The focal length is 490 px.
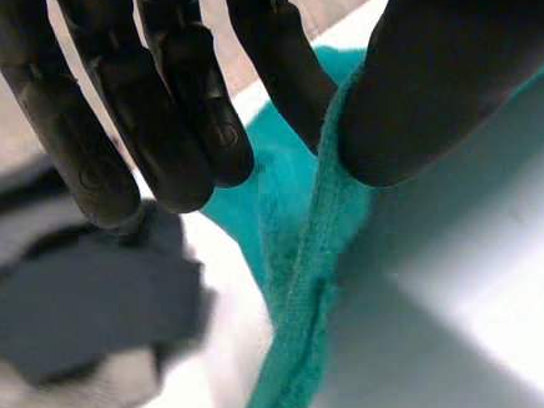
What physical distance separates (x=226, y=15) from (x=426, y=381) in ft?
1.897

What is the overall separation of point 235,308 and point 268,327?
29mm

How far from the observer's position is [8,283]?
23.3 centimetres

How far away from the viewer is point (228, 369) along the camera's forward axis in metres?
0.219

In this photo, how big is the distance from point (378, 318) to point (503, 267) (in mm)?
49

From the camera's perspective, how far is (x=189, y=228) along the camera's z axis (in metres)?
0.357

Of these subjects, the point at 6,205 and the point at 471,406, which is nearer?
the point at 471,406

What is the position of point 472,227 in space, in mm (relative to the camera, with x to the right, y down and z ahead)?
(82, 10, 207)

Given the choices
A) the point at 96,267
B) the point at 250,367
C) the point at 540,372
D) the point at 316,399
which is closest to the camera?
the point at 540,372

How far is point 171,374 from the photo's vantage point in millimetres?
233

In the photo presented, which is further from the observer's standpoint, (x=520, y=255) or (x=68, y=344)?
(x=68, y=344)

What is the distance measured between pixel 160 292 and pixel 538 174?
181mm

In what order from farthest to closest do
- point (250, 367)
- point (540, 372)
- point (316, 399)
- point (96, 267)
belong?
point (96, 267)
point (250, 367)
point (316, 399)
point (540, 372)

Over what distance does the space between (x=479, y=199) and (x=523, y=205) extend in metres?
0.018

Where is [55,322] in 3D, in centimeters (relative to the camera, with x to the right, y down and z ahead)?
(-10.4, 5.7, 22.6)

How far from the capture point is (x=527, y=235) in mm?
192

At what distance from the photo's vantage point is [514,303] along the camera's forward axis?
171mm

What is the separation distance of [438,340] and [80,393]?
0.160 m

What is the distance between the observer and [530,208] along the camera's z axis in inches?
7.93

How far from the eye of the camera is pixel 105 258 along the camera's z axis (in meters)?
0.257

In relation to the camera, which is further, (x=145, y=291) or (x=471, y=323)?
(x=145, y=291)

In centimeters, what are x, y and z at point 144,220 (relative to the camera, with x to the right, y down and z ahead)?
(-7.7, 1.0, 29.1)

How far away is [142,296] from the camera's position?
0.240 meters
